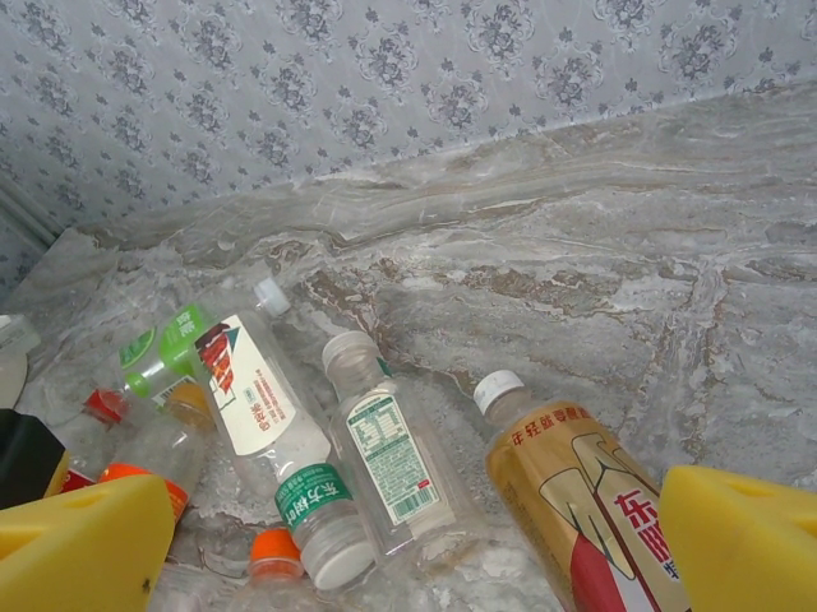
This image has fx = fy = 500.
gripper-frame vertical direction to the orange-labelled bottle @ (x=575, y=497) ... down
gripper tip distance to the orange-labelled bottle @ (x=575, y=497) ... 15.3 cm
